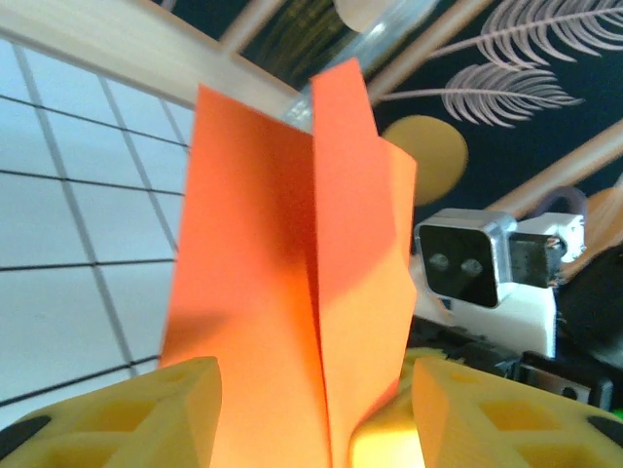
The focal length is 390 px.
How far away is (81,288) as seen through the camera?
13.05 inches

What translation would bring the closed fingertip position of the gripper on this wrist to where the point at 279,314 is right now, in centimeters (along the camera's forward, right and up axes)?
(3.3, -1.1, 0.9)

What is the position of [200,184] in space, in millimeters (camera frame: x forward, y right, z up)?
(115, -33, 15)

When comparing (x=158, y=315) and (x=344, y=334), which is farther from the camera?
(x=158, y=315)

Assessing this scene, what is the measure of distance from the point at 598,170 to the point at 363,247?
0.661 m

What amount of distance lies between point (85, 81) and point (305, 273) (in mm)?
512

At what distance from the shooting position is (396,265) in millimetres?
140

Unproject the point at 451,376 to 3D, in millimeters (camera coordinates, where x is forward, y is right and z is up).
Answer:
(79, 29, -29)

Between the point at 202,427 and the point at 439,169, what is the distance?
732mm

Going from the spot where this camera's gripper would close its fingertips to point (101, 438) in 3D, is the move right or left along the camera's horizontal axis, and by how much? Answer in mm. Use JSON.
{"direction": "left", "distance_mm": 33}

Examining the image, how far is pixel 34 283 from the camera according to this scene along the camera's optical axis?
0.304 m

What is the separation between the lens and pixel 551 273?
16.6 cm

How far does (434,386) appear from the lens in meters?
0.079

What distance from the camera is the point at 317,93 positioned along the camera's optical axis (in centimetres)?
11.1

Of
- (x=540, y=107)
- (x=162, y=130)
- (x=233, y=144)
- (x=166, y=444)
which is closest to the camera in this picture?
(x=166, y=444)

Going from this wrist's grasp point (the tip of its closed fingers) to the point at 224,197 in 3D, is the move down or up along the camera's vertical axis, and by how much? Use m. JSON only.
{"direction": "up", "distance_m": 0.046}

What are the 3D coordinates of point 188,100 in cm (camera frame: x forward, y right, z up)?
(67.8, -21.5, 23.9)

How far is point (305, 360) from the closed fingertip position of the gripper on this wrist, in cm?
3.8

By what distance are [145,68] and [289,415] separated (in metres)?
0.607

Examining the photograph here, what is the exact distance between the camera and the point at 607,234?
601 millimetres

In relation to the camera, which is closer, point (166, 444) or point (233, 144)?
point (166, 444)

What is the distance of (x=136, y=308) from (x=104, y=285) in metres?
0.036

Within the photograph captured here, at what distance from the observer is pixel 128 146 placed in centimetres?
48.5

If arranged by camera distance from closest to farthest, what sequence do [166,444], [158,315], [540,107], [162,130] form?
[166,444] < [158,315] < [162,130] < [540,107]

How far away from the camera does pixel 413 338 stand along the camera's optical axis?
0.674ft

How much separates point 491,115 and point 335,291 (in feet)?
2.278

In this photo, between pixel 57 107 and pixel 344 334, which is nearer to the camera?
pixel 344 334
